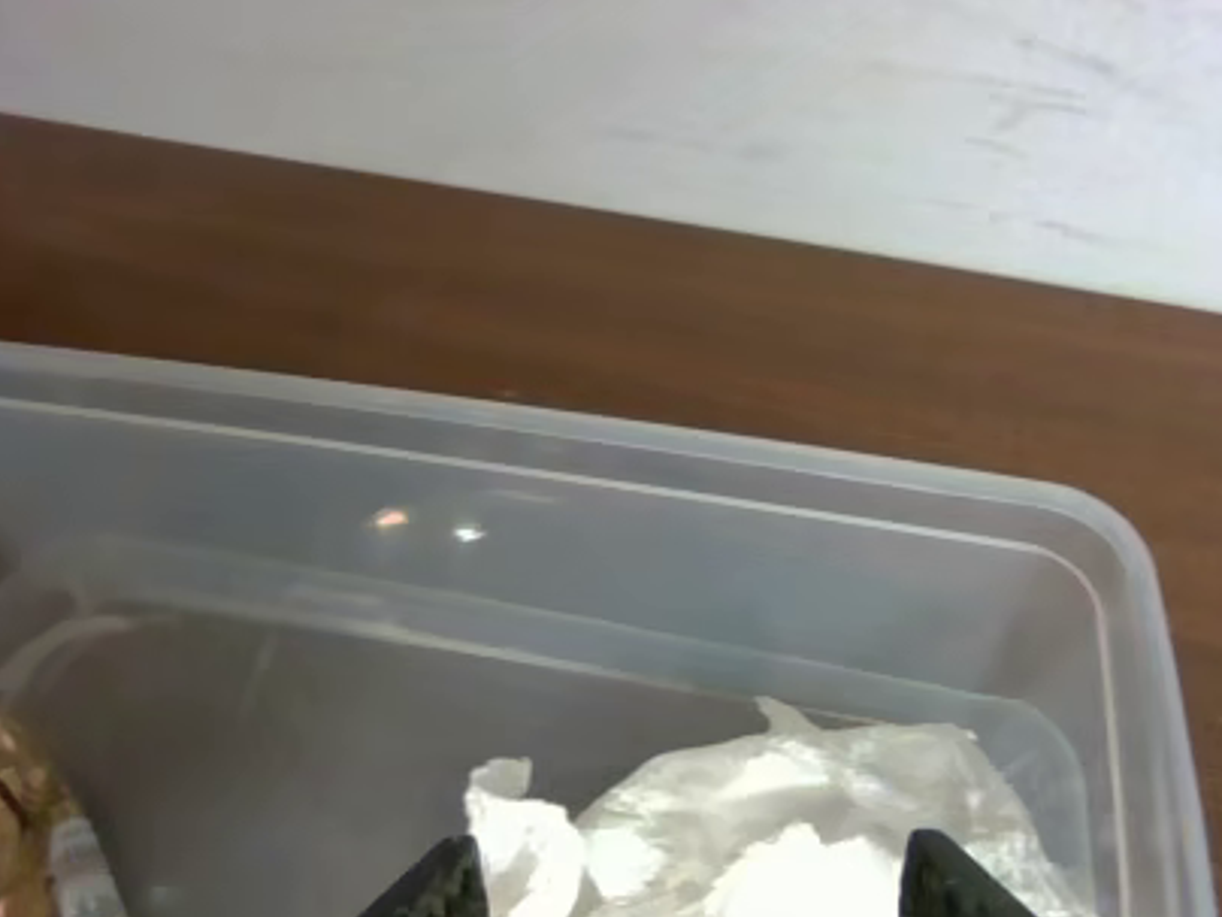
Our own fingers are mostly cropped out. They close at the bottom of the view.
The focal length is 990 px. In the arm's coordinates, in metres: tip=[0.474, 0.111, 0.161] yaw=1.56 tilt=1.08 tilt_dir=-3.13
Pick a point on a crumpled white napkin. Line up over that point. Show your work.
Crumpled white napkin: pixel (772, 870)
Spot straight below the gripper: below the picture
Offset right in the picture: about 0.013 m
Offset up in the picture: about 0.032 m
Picture right, in the arm's axes = (cos(yaw), sin(yaw)) = (cos(1.56), sin(1.56)) = (0.011, 1.000)
Picture up, in the arm's axes = (-sin(yaw), cos(yaw)) = (-1.000, 0.011)
Move = offset right * picture right + offset up * picture up = 0.013 * (0.011, 1.000) + 0.032 * (-1.000, 0.011) = (-0.032, 0.013) m
Goal = tip + move = (0.474, 0.111) + (-0.032, 0.013) = (0.442, 0.124) m
Length of the move = sqrt((-0.032)^2 + 0.013^2) = 0.035 m
Lined up before the move (within 0.02 m)? 0.035 >= 0.02, so no
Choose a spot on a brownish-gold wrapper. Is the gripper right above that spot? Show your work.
Brownish-gold wrapper: pixel (19, 870)
Spot straight below the gripper: below the picture
Offset right in the picture: about -0.174 m
Offset up in the picture: about 0.045 m
Picture right, in the arm's axes = (cos(yaw), sin(yaw)) = (cos(1.56), sin(1.56)) = (0.011, 1.000)
Picture up, in the arm's axes = (-sin(yaw), cos(yaw)) = (-1.000, 0.011)
Move = offset right * picture right + offset up * picture up = -0.174 * (0.011, 1.000) + 0.045 * (-1.000, 0.011) = (-0.047, -0.174) m
Goal = tip + move = (0.474, 0.111) + (-0.047, -0.174) = (0.427, -0.063) m
Length of the move = sqrt((-0.047)^2 + (-0.174)^2) = 0.180 m
Lined up (within 0.02 m)? 0.180 >= 0.02, so no
